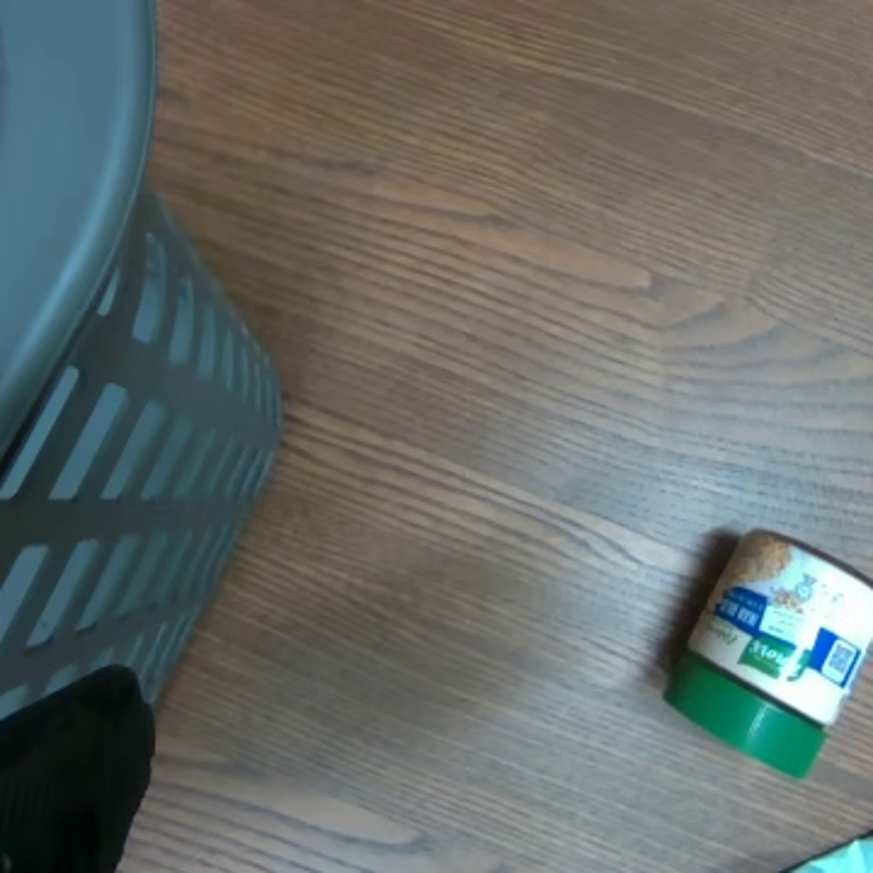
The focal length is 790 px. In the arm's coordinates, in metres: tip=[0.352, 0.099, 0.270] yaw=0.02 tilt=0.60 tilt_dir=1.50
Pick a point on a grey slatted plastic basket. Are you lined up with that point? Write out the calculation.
Grey slatted plastic basket: at (23, 386)
Where the gripper would land, going straight down: (505, 591)
Error right in the image ≈ -0.066 m
Error up in the image ≈ 0.039 m
Image right, in the arm's axes = (cos(yaw), sin(yaw)) = (cos(0.02), sin(0.02)) = (1.000, 0.020)
Image up, in the arm's axes = (-sin(yaw), cos(yaw)) = (-0.020, 1.000)
Move = error right × image right + error up × image up = -0.066 × (1.000, 0.020) + 0.039 × (-0.020, 1.000) = (-0.067, 0.038) m
Goal = tip + move = (0.352, 0.099) + (-0.067, 0.038) = (0.285, 0.137) m
Distance to move = √((-0.067)² + 0.038²) = 0.077 m
Lined up (within 0.02 m)? 0.077 ≥ 0.02, so no
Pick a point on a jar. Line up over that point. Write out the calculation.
Jar: at (767, 670)
Where the gripper would land, going straight down: (505, 591)
Error right in the image ≈ 0.101 m
Error up in the image ≈ -0.026 m
Image right, in the arm's axes = (cos(yaw), sin(yaw)) = (cos(0.02), sin(0.02)) = (1.000, 0.020)
Image up, in the arm's axes = (-sin(yaw), cos(yaw)) = (-0.020, 1.000)
Move = error right × image right + error up × image up = 0.101 × (1.000, 0.020) + (-0.026) × (-0.020, 1.000) = (0.102, -0.024) m
Goal = tip + move = (0.352, 0.099) + (0.102, -0.024) = (0.454, 0.075) m
Distance to move = √(0.102² + (-0.024)²) = 0.105 m
Already lined up (within 0.02 m)? 0.105 ≥ 0.02, so no
